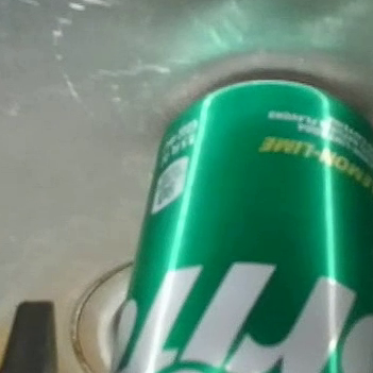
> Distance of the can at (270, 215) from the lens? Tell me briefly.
143 millimeters from the camera.
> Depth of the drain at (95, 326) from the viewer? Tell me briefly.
Roughly 244 millimeters from the viewpoint.
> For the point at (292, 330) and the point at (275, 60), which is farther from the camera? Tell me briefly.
Farther: the point at (275, 60)
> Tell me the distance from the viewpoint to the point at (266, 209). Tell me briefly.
144 millimeters from the camera.
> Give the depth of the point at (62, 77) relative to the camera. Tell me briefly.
Estimated at 182 millimeters.
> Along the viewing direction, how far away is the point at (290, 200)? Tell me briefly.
Depth: 146 millimeters.
